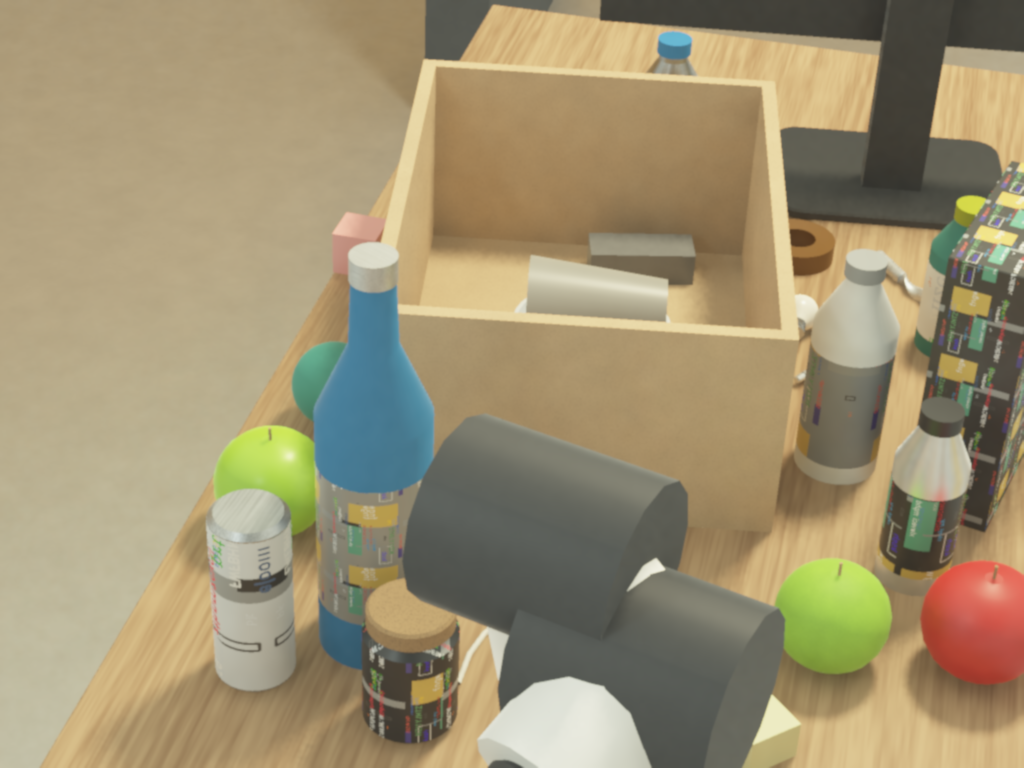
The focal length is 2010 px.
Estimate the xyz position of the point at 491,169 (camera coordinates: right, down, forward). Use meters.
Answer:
(-0.018, -0.188, 1.760)

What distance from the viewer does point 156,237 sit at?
3298 millimetres

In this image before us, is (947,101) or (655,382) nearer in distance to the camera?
(655,382)

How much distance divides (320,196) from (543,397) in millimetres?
2065

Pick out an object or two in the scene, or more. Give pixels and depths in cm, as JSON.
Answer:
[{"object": "block", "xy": [645, 255], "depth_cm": 173.1}, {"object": "bottle", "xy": [848, 375], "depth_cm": 147.0}]

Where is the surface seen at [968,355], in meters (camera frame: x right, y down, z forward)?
(0.322, -0.020, 1.414)

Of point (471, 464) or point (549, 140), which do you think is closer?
point (471, 464)

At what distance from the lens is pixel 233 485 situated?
1.407m

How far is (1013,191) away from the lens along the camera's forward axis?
4.795 ft

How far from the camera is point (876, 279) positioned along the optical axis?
56.79 inches

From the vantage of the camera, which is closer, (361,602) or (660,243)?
(361,602)

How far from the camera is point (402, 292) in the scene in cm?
153.9

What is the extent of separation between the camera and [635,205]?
1.771m

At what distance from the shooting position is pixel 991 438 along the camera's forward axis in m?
1.440

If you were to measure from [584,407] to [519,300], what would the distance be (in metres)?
0.312

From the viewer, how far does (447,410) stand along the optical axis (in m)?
1.432

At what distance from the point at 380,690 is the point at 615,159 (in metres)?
0.647

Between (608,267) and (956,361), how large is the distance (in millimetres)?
400
